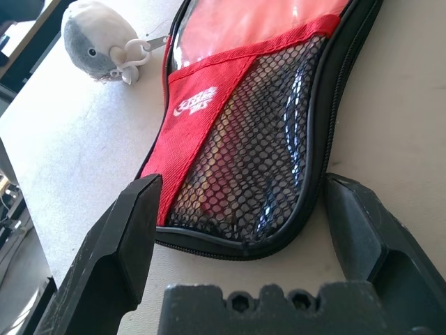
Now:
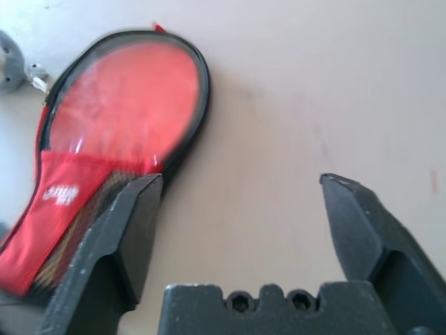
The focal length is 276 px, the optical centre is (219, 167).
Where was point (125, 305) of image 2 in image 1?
on the gripper
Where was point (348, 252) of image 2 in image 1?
on the gripper
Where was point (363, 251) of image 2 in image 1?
on the gripper
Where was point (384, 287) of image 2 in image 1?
on the gripper
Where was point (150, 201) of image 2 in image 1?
on the gripper
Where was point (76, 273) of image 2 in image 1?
on the gripper
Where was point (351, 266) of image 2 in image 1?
on the gripper
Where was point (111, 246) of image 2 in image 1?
on the gripper
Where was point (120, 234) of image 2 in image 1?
on the gripper
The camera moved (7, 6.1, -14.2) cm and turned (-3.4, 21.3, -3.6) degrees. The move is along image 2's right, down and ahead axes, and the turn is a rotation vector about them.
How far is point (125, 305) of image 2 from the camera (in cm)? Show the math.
In image 1: it moves with the camera, so can't triangulate
Depth ≈ 8.5 cm
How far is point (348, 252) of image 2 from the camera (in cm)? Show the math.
In image 1: it moves with the camera, so can't triangulate
Depth ≈ 9.4 cm
